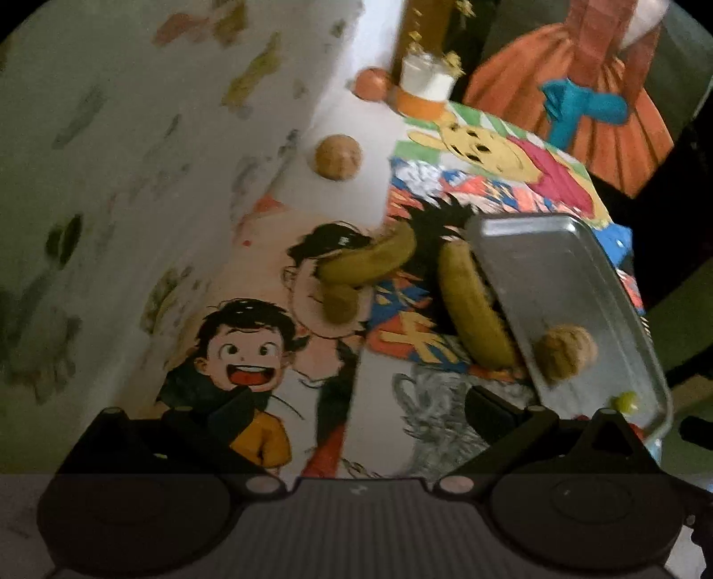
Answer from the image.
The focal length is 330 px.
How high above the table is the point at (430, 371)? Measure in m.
0.000 metres
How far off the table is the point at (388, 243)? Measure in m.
0.028 metres
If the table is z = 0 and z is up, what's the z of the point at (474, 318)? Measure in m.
0.025 metres
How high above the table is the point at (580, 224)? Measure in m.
0.021 metres
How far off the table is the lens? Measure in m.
0.227 metres
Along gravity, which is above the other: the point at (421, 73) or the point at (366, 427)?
The point at (421, 73)
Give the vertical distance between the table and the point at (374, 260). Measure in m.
0.025 metres
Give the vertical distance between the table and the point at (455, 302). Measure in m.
0.020 metres
